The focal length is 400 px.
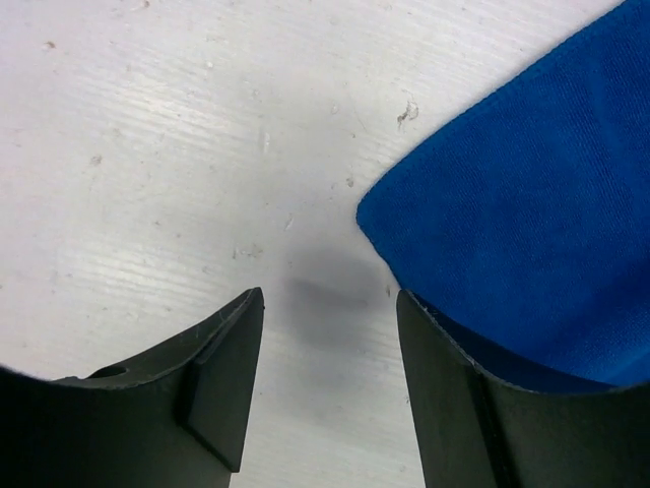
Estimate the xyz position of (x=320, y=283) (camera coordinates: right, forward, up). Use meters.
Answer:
(-0.006, 0.174, -0.014)

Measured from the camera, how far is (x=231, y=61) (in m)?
0.155

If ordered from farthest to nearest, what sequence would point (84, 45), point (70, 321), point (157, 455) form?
point (70, 321) → point (84, 45) → point (157, 455)

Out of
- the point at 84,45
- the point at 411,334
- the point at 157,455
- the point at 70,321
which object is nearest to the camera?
the point at 157,455

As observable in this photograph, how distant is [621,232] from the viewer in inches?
6.67

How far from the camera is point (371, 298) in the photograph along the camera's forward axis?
175mm

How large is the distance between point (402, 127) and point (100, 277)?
143mm

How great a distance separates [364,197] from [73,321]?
13.9 cm

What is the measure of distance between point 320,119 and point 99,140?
0.090 m

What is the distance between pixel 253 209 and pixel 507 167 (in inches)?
4.18

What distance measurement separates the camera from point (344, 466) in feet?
0.629

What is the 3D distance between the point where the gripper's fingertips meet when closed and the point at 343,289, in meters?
0.026

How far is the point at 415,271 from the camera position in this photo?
172mm

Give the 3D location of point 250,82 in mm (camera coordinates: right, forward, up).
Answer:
(-33, 157, 66)

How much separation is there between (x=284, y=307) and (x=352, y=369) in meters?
0.042

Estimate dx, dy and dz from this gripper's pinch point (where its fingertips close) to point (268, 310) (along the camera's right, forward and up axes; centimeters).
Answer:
(-2.7, 2.6, -0.8)

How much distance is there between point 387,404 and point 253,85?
0.494 feet

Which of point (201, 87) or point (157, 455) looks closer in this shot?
point (157, 455)

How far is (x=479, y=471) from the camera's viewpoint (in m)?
0.070

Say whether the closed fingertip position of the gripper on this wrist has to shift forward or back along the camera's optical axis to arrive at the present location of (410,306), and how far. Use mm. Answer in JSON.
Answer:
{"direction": "back", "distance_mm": 21}

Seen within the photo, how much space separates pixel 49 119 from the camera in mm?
158

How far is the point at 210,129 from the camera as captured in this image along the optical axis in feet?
0.525

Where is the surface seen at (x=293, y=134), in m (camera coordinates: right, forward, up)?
(-0.016, 0.161, 0.047)

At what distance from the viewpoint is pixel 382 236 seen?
16.8 centimetres

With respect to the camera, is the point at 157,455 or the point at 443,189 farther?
the point at 443,189

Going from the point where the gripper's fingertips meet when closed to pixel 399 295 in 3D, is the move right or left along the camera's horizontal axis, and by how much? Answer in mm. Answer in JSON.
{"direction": "right", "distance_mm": 28}
